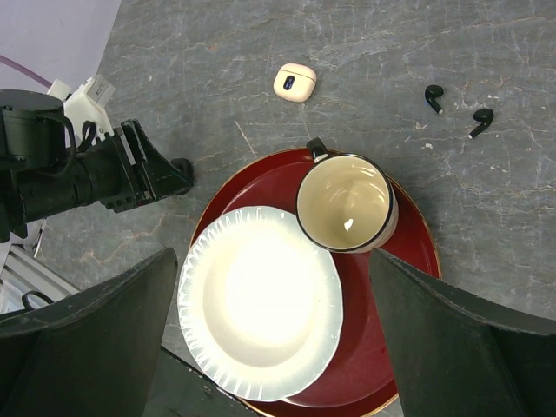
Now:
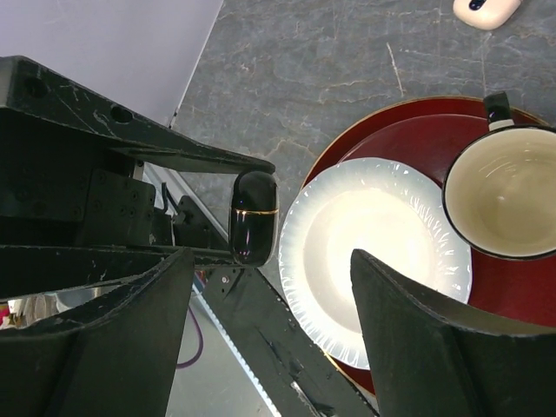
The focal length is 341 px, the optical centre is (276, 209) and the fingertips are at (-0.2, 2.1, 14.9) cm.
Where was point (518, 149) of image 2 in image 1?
[340, 176]
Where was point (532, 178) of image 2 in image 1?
[359, 196]
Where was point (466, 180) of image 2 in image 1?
[313, 204]
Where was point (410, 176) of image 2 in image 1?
[275, 215]
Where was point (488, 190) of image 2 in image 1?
[334, 211]
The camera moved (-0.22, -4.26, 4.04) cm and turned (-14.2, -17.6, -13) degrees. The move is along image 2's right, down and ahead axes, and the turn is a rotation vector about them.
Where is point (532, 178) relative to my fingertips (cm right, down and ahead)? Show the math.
Same point in image 1: (359, 196)
Lens distortion: small
Without the rotation = (359, 196) rotated by (14.2, 17.6, 13) degrees = (500, 137)
Shift in y = 137 − 178 = -41 px
Pixels from centre = 137 − 209 = -72 px
Depth = (focal length × move down − pixels from centre × move ahead) ÷ shift = (341 × (-4.26) − (-72) × 4.04) ÷ (-41) = (-1452.66 − (-290.88)) ÷ (-41) = -1161.78 ÷ (-41) = 28.3 cm
Right of the camera ≈ 21.6 cm
Down from the camera ≈ -2.6 cm
From the fingertips = (right, down, depth) − fingertips = (21.6, -2.6, 28.3) − (-0.2, 2.1, 14.9) = (21.8, -4.7, 13.4) cm
Between the fingers? no
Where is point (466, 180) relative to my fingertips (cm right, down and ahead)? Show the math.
Same point in image 1: (313, 204)
Lens distortion: small
Without the rotation = (313, 204) rotated by (14.2, 17.6, 13) degrees = (440, 136)
Shift in y = 136 − 180 = -44 px
Pixels from centre = 136 − 209 = -73 px
Depth = (focal length × move down − pixels from centre × move ahead) ÷ shift = (341 × (-4.26) − (-73) × 4.04) ÷ (-44) = (-1452.66 − (-294.92)) ÷ (-44) = -1157.74 ÷ (-44) = 26.3 cm
Right of the camera ≈ 14.8 cm
Down from the camera ≈ -2.3 cm
From the fingertips = (right, down, depth) − fingertips = (14.8, -2.3, 26.3) − (-0.2, 2.1, 14.9) = (15.0, -4.4, 11.4) cm
Between the fingers? no
